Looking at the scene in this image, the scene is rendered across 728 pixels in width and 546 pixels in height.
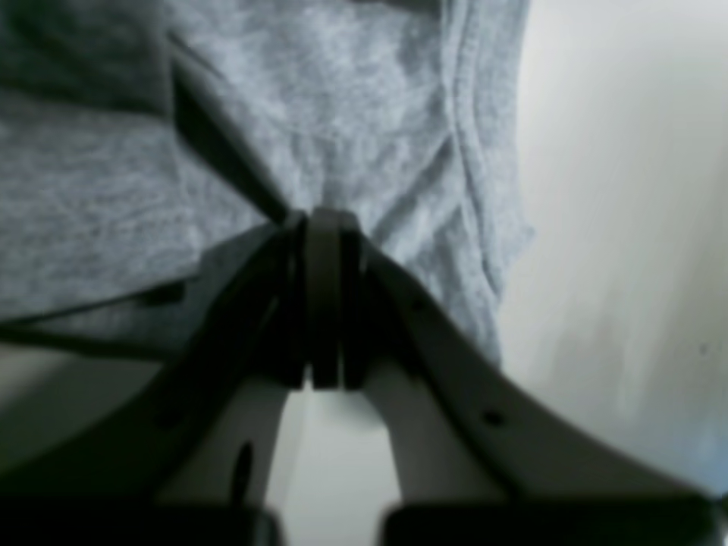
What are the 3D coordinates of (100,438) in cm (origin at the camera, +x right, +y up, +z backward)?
(-3.4, -2.1, -5.1)

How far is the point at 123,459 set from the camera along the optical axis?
48 mm

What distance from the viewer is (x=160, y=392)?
0.06m

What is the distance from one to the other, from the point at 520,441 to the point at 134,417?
0.05 meters

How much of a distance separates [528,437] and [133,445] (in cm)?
5.0

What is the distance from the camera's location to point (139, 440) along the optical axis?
5.1cm

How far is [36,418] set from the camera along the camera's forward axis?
0.276 feet

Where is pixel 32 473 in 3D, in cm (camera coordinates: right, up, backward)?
(-3.8, -2.3, -4.5)

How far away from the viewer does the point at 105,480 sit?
45 millimetres

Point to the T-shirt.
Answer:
[1,212]

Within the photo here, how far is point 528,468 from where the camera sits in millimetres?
50

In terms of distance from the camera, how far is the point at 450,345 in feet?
0.24

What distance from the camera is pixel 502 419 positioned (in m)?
0.06
